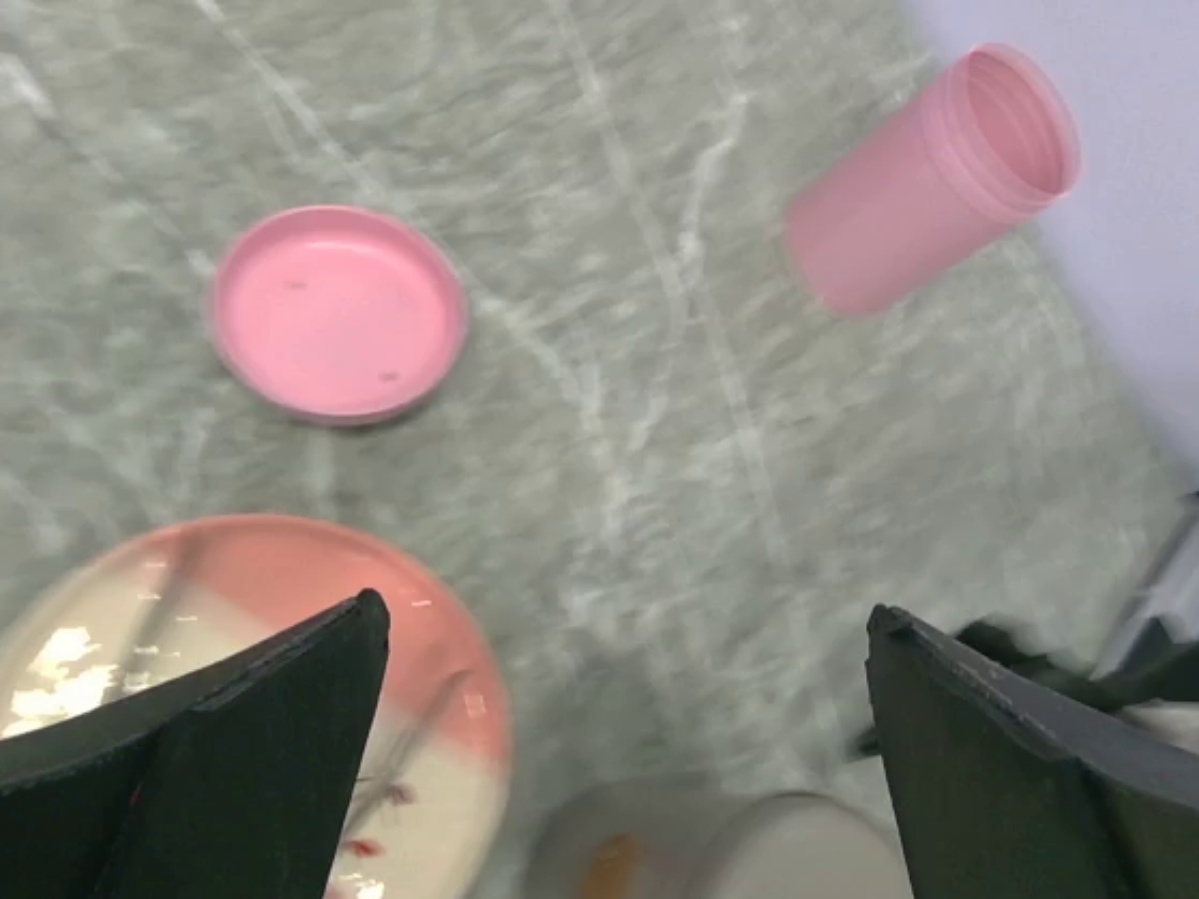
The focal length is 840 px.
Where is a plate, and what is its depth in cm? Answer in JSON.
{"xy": [185, 595], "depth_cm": 35.2}
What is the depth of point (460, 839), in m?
0.384
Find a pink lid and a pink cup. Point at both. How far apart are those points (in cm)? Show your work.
Pink lid: at (339, 305), depth ~ 41.4 cm
Pink cup: at (977, 151), depth ~ 46.5 cm
Offset across the image ~ 35.0 cm
Depth offset = 46.5 - 41.4 = 5.1 cm
Straight-line distance = sqrt(offset across the image**2 + depth offset**2) = sqrt(35.0**2 + 5.1**2) = 35.4 cm
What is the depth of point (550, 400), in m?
0.469
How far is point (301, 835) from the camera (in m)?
0.116
